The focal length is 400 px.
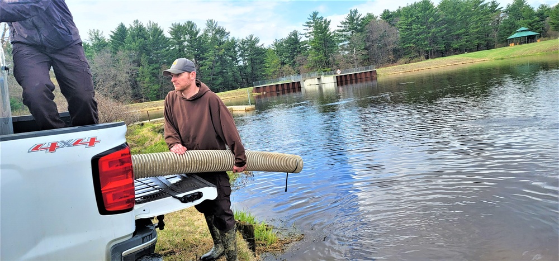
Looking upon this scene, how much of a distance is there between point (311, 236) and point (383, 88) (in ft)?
117

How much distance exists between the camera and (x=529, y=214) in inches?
238

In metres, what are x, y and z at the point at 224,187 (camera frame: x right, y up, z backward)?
(-0.59, -0.61, -4.32)

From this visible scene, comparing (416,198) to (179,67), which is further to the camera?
(416,198)

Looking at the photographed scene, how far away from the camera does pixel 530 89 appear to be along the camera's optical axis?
66.5 feet

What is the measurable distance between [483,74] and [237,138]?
129ft

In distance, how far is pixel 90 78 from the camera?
3.65 m

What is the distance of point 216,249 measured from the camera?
16.0 feet

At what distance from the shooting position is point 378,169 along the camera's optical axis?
9.41 metres

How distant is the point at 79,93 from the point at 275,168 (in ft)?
8.53

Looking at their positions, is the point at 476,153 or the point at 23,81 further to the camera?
the point at 476,153

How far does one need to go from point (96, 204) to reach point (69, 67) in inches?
64.7

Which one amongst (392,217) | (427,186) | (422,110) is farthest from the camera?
(422,110)

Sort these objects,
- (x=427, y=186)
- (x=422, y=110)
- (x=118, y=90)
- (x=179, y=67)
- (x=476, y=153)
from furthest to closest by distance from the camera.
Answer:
(x=118, y=90)
(x=422, y=110)
(x=476, y=153)
(x=427, y=186)
(x=179, y=67)

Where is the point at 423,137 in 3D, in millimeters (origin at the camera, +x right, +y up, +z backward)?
(4390, -205, -12273)

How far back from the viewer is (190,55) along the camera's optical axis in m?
78.8

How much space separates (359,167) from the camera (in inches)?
384

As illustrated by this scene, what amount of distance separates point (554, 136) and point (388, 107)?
12.0 metres

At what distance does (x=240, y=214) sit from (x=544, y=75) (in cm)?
2790

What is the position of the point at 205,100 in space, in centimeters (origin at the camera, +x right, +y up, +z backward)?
(-77, 32, -423)

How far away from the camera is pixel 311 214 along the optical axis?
7.07 meters

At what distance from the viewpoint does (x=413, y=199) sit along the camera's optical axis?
279 inches

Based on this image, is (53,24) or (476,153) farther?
(476,153)
